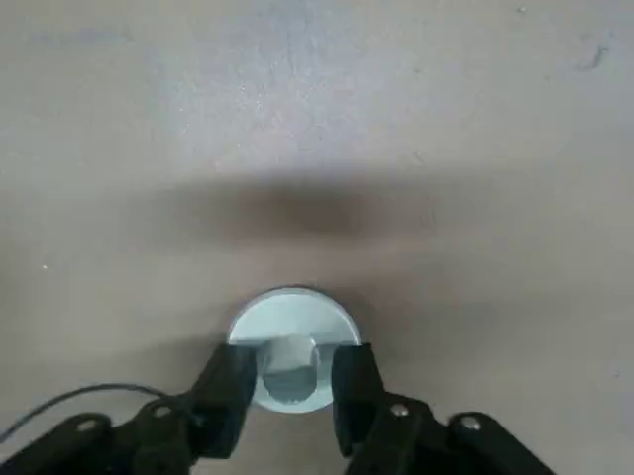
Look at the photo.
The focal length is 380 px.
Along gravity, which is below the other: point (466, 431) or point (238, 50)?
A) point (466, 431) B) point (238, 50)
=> B
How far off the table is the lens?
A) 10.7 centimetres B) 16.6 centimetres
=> B
